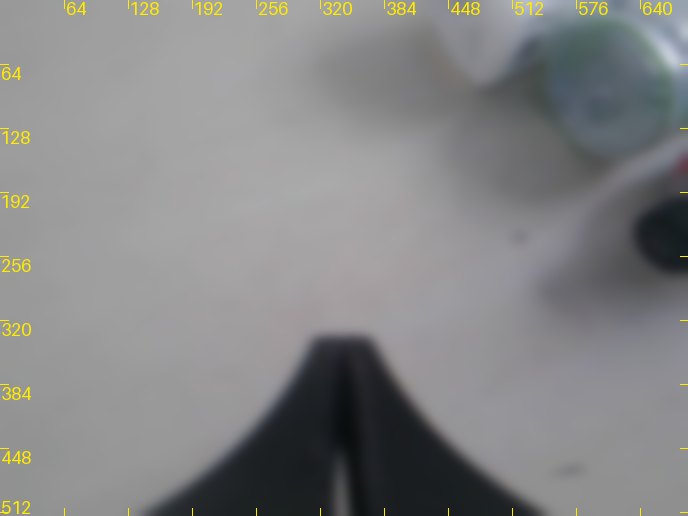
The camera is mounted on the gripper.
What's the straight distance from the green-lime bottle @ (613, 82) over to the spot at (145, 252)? It comes to 22.8 centimeters.
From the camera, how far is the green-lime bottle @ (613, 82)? Maybe 24.4 centimeters.
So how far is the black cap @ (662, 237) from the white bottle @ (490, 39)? Estimated: 11.8 centimeters.
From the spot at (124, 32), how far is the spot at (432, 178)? About 18.2 centimeters apart.
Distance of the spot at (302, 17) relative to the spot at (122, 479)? Close to 24.5 centimeters.
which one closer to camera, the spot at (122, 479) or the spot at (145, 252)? That's the spot at (122, 479).
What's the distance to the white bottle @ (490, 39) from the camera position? It's roughly 25.3 centimeters from the lens.
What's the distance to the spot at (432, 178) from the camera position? 27.1 centimeters or so.
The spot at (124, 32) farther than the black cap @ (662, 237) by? That's about 5.6 centimeters.
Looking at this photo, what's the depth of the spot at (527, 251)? It's roughly 26.2 centimeters from the lens.
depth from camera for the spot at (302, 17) Depth: 29.9 centimeters.
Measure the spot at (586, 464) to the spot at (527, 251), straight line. Looks like 9.7 centimeters.
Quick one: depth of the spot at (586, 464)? The spot at (586, 464) sits about 23.0 centimeters away.
